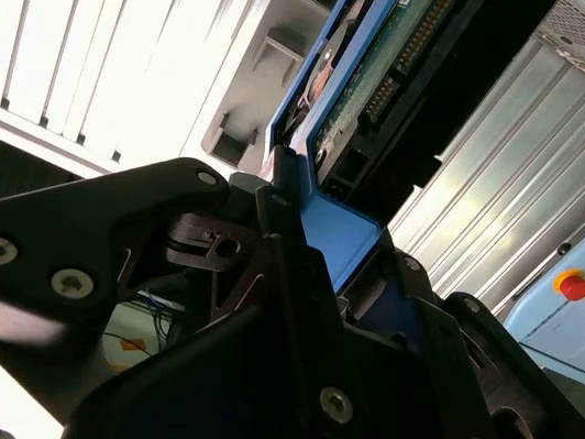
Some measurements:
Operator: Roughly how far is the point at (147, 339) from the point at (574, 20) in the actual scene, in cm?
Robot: Approximately 152.1 centimetres.
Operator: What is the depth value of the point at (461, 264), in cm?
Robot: Approximately 54.8 centimetres.
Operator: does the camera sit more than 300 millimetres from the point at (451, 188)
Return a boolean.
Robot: True
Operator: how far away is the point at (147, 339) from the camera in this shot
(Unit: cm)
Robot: Approximately 152.1 centimetres.
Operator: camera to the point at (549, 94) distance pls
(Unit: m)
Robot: Approximately 0.443 metres.
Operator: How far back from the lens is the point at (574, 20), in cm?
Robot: Approximately 28.7 centimetres.
